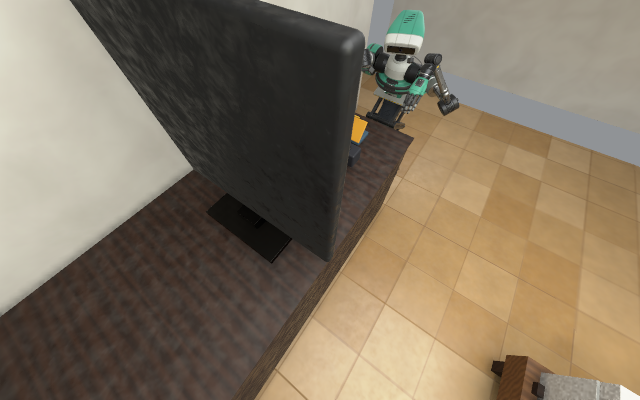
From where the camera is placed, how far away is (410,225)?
2.080 metres

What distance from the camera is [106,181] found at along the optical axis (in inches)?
39.26

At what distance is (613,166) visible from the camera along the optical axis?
2.457m

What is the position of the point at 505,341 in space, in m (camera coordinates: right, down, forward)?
(1.316, 1.004, 1.595)

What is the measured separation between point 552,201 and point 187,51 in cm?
312.7

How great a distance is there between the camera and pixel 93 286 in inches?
38.10

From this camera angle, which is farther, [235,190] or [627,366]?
[627,366]

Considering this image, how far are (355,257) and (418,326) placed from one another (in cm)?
66.3

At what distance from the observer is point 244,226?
1.086 meters

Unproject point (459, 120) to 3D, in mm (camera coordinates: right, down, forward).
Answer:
(1781, -1015, 2869)

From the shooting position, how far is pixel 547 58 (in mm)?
2745

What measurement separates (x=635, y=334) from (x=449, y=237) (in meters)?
1.336

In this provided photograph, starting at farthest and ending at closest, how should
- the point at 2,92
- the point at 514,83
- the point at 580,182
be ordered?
the point at 514,83
the point at 580,182
the point at 2,92

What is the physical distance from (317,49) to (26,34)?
967 mm

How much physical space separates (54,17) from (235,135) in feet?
2.275

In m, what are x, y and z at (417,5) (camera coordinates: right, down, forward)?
(1.352, -2.697, 3.117)

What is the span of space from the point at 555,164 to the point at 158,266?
3692mm

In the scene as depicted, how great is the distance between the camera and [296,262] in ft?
3.354

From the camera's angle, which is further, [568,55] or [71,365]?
[568,55]

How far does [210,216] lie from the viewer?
114.9 centimetres

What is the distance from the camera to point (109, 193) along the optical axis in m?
1.031

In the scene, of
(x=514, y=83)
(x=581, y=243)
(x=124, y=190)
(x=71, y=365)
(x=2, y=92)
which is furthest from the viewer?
(x=514, y=83)

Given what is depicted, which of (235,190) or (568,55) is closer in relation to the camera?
(235,190)
